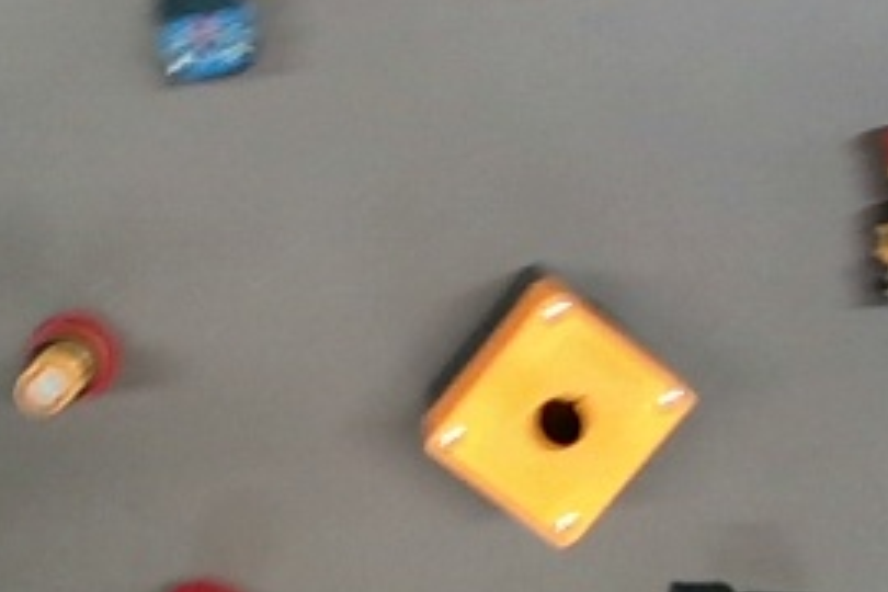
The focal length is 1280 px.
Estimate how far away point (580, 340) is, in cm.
48.9
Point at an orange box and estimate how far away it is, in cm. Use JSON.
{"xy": [554, 409], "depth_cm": 50.2}
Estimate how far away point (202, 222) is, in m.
0.543
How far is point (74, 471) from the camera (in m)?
0.559
